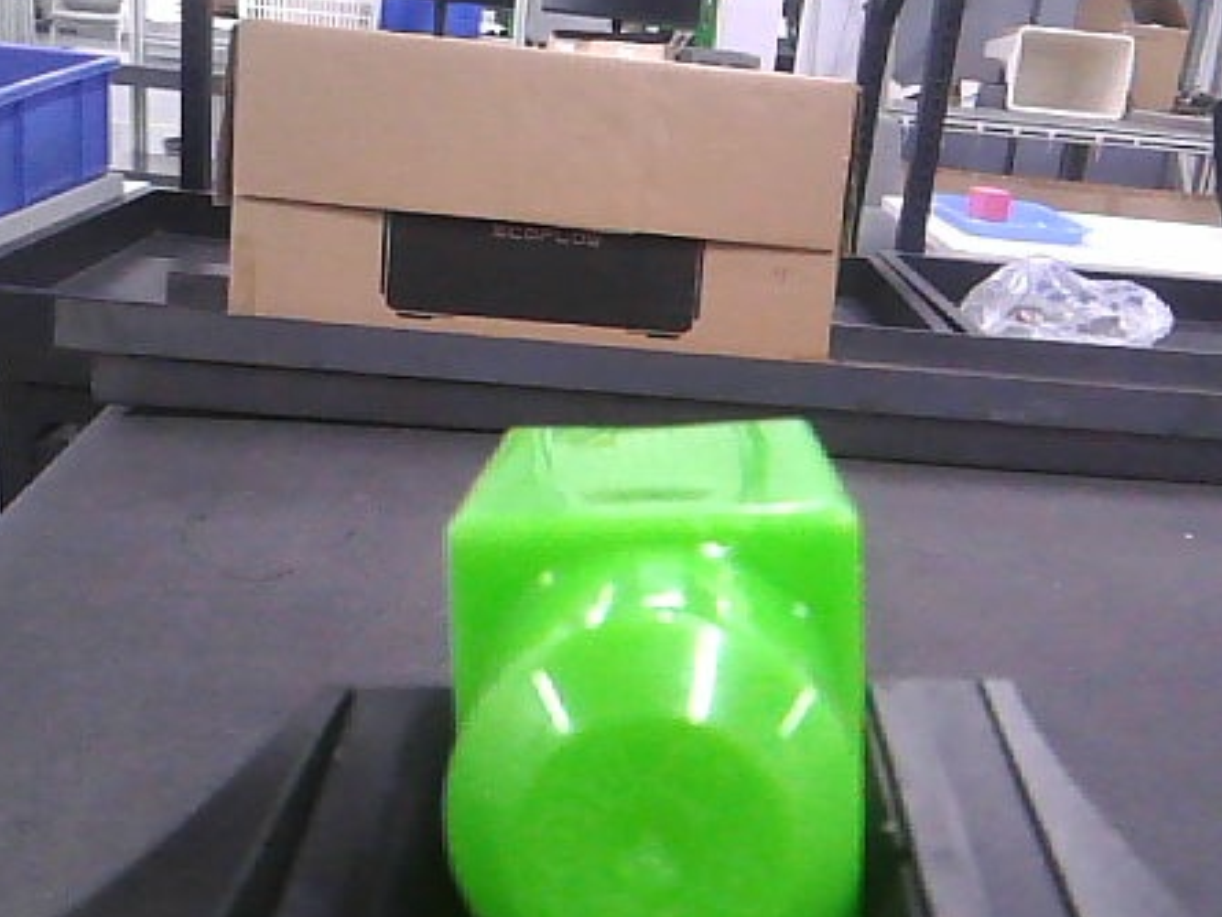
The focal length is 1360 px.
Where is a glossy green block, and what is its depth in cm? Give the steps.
Pixel: (652, 610)
Edge pixels: (447, 771), (867, 760)
Size in the image = sqrt((867 - 447)^2 + (771 - 760)^2) = 420 px
Real size ≈ 2.8 cm
Distance = focal length * real size / size in the image = 1360 * 2.8 / 420 = 9.1 cm
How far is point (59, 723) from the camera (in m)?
0.617
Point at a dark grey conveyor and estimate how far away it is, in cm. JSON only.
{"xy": [1220, 693], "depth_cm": 75.3}
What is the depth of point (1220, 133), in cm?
286.3
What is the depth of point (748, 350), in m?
1.038
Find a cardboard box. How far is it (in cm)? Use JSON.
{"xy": [534, 190], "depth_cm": 99.0}
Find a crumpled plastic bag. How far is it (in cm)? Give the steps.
Pixel: (1061, 300)
Edge pixels: (969, 294), (1169, 309)
Size in the image = sqrt((1169 - 969)^2 + (309 - 294)^2) = 201 px
Real size ≈ 24.9 cm
Distance = focal length * real size / size in the image = 1360 * 24.9 / 201 = 168.5 cm
